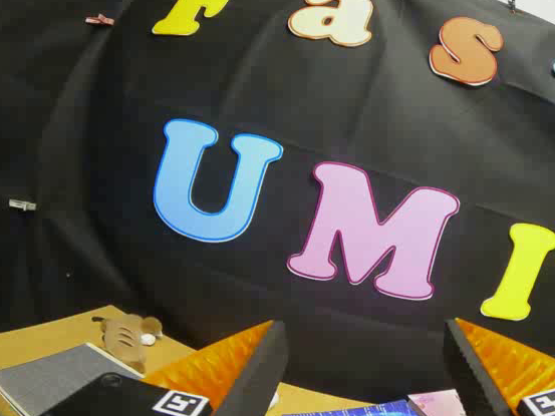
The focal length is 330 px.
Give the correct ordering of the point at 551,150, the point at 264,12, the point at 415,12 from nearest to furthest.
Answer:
the point at 551,150 < the point at 415,12 < the point at 264,12

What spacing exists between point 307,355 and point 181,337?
0.374m

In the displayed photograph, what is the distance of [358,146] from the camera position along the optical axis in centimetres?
75.6

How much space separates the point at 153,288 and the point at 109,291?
19.7 centimetres

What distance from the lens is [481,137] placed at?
26.99 inches

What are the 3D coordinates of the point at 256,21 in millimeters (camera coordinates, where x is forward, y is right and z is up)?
(842, -105, 628)

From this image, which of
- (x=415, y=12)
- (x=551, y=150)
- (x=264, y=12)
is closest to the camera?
(x=551, y=150)

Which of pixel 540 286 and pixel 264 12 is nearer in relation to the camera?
pixel 540 286

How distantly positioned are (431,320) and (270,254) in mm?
441

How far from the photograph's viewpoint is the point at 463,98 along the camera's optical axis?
0.696 m

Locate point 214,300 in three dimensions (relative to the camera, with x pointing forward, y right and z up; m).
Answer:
(0.840, -0.180, -0.277)

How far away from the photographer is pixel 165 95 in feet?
2.956

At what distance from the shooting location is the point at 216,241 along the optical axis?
0.838 m

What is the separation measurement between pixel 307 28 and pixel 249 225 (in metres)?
0.637

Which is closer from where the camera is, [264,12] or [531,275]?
[531,275]

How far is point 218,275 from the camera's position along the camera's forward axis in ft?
2.744

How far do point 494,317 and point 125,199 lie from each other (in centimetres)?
109.1

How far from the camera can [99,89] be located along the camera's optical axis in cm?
97.6

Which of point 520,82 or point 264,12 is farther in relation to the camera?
point 264,12

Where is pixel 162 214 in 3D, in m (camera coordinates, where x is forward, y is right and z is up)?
(0.881, -0.325, -0.022)

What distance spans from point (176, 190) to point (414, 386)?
875 mm

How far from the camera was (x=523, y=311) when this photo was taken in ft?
2.153

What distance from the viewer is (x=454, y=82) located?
701 millimetres
